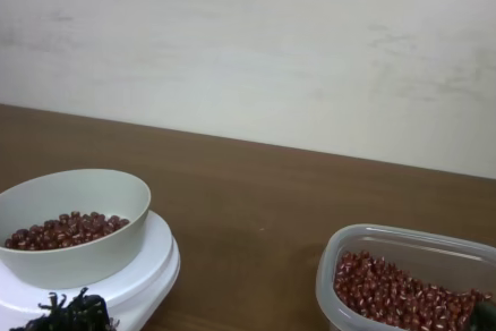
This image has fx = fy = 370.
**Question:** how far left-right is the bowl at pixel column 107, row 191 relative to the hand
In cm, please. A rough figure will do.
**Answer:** 17 centimetres left

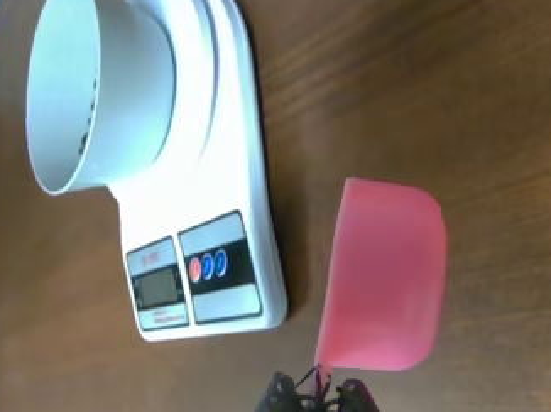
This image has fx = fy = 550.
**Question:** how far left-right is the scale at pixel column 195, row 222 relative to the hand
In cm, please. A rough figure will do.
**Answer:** 8 centimetres left

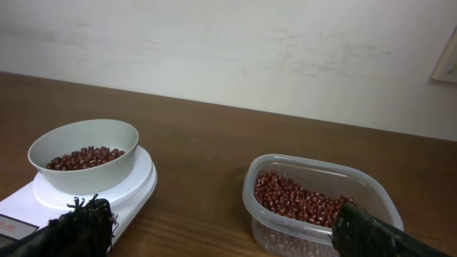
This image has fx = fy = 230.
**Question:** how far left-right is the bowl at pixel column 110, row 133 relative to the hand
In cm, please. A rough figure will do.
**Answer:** 17 centimetres left

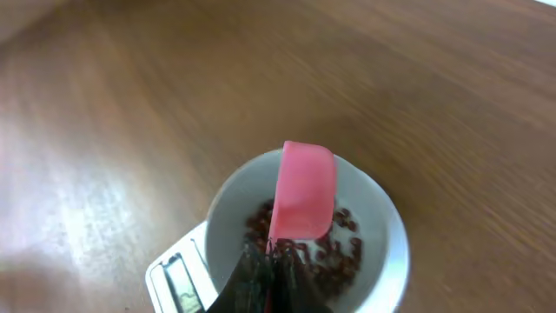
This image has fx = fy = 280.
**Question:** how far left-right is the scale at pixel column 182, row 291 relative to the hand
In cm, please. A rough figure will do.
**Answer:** 8 centimetres left

